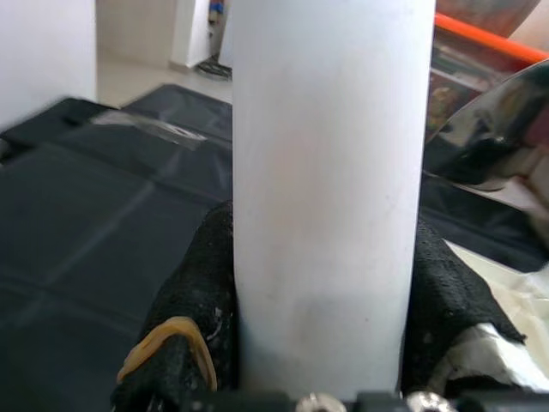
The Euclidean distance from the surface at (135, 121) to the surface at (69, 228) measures 28.6 cm.
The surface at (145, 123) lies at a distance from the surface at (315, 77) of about 60.2 cm.
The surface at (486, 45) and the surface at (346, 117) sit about 81.2 cm from each other.
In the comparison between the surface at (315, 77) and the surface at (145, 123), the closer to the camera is the surface at (315, 77).
